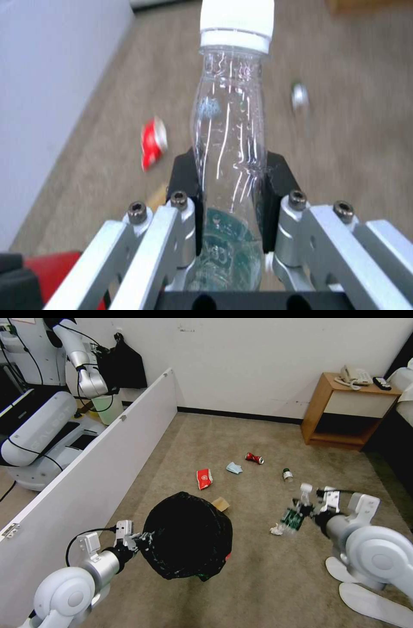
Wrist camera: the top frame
**Question:** Okay, the surface at x=126, y=53 versus the surface at x=303, y=66: which one's closer to the camera?
**Answer:** the surface at x=303, y=66

**Question:** What's the distance between the surface at x=334, y=134 and the surface at x=119, y=183? Roughly is fine.
**Answer:** 77 centimetres

**Question:** closer to camera: the surface at x=334, y=134 or the surface at x=132, y=57?
**Answer:** the surface at x=334, y=134

**Question:** In this picture, how far from the camera is the surface at x=316, y=108? Roughly is fine.
**Answer:** 77 centimetres

**Question:** If I'm looking through this camera, how far away is the surface at x=107, y=113? Roughly is fine.
**Answer:** 99 centimetres

